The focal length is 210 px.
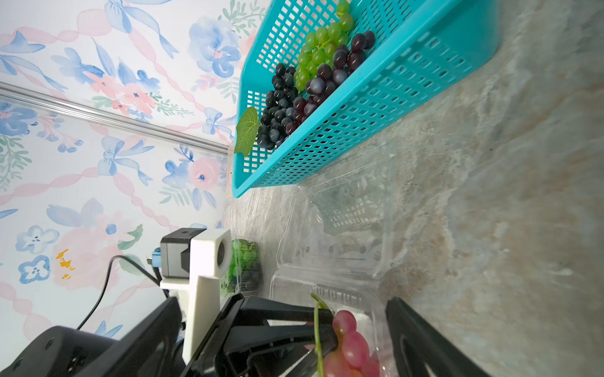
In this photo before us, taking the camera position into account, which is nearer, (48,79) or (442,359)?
(442,359)

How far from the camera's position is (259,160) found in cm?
38.5

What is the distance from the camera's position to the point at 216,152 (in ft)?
3.002

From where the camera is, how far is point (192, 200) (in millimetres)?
829

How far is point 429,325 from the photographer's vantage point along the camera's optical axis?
0.078 metres

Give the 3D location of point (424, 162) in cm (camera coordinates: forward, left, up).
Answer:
(22.9, -14.4, 2.6)

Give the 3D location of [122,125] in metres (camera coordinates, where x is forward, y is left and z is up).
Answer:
(0.749, 0.601, 0.208)

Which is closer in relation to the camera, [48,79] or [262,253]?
[262,253]

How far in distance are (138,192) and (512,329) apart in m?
0.914

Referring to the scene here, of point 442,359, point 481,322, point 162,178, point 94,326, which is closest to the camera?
point 442,359

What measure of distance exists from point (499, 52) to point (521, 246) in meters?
0.154

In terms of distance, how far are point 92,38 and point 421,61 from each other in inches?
29.29

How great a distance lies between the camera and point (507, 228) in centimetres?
16.6

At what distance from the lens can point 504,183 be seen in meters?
0.173

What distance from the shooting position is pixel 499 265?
167mm

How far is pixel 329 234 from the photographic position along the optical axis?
0.344 meters

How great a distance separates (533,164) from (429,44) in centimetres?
11.7
